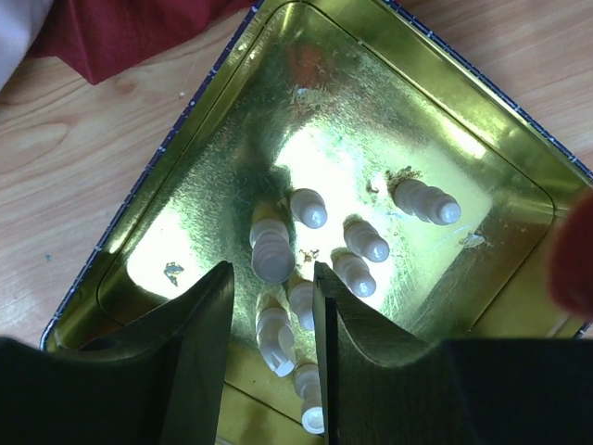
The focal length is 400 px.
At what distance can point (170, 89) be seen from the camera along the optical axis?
173 mm

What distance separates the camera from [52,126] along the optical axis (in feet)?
0.56

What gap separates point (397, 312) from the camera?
204 mm

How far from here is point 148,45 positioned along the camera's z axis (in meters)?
0.15

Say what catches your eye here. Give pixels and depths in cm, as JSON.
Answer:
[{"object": "tray", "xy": [207, 167], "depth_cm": 17.8}]

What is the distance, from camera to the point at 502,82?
188 mm

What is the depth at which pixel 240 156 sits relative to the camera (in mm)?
179

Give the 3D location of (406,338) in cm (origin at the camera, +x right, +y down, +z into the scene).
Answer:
(2.1, 2.3, 7.8)

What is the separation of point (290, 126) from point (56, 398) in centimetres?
15.2

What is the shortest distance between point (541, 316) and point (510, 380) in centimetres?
17.3

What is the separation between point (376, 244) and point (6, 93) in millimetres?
170

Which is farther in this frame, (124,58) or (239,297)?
(239,297)

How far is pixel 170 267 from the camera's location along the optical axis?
0.19 meters

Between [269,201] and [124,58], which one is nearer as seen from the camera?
[124,58]

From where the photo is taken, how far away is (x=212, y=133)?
0.17m

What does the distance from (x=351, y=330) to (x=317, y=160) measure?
0.11m

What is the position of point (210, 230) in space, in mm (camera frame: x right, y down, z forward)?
(-40, 4, 185)
